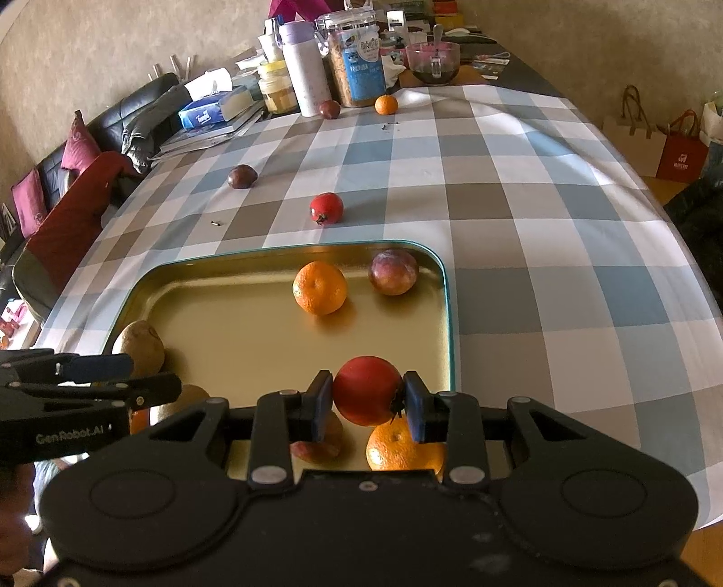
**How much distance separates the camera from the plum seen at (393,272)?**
Looking through the camera, the plum seen at (393,272) is about 248 millimeters away.

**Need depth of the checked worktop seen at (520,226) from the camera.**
Seen from the camera, the checked worktop seen at (520,226) lies at a depth of 294 millimeters.

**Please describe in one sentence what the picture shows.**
A black gripper holds a red tomato above a gold-coloured tray containing oranges and other produce, on a table covered with a checked cloth in a furnished room.

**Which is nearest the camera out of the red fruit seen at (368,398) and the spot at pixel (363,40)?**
Depth-wise, of the red fruit seen at (368,398) and the spot at pixel (363,40), the nearer is the red fruit seen at (368,398).

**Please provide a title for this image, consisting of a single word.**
Gripping

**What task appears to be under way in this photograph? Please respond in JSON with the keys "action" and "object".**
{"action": "picking up or placing with a gripper", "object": "tomato"}

